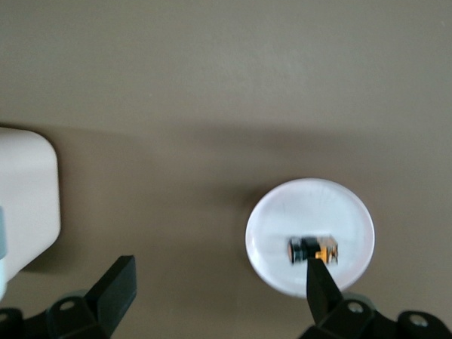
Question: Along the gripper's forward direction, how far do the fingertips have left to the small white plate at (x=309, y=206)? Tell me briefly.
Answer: The approach-axis offset between the TCP and the small white plate at (x=309, y=206) is 10.4 inches.

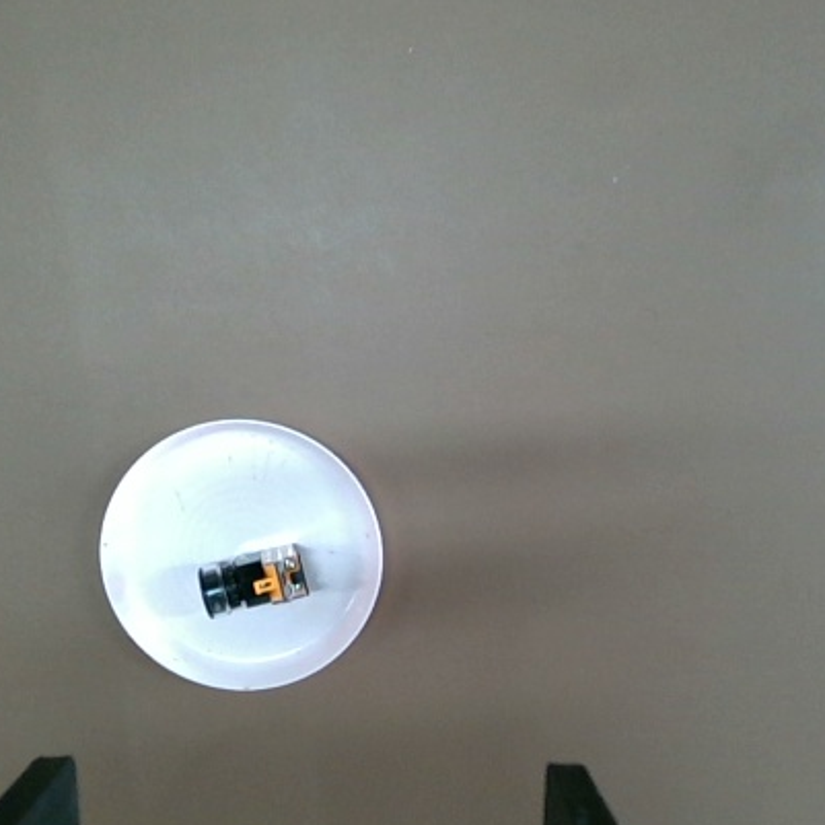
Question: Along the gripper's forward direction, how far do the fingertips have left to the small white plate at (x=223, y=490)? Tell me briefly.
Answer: The approach-axis offset between the TCP and the small white plate at (x=223, y=490) is 14.7 inches.

